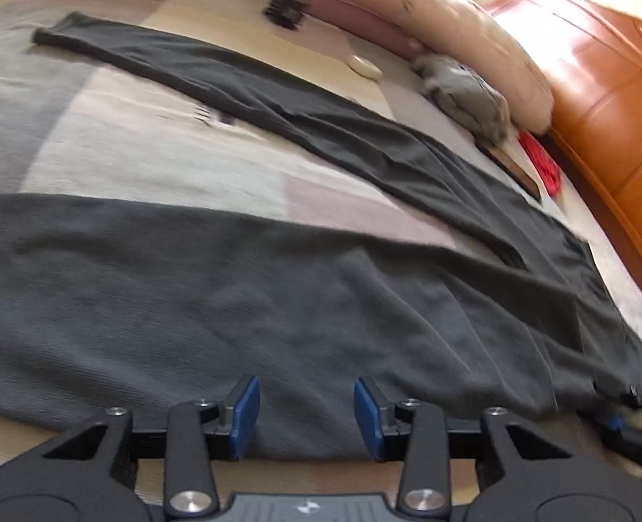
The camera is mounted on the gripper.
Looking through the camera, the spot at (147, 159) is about 23.9 centimeters away.
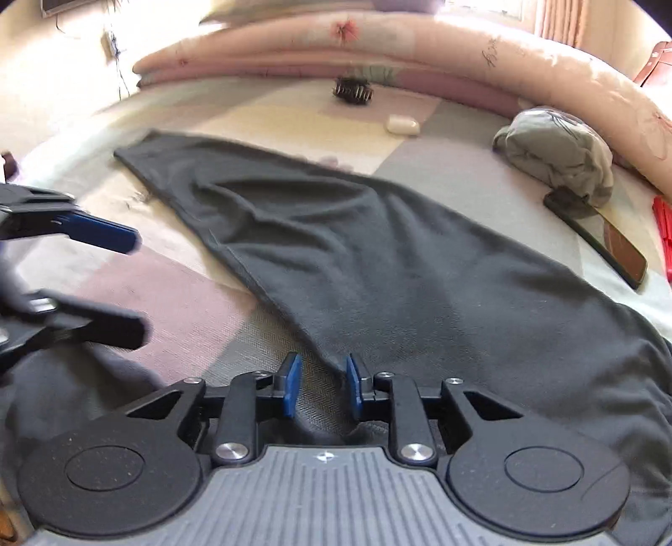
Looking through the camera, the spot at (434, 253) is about 23.0 centimeters away.
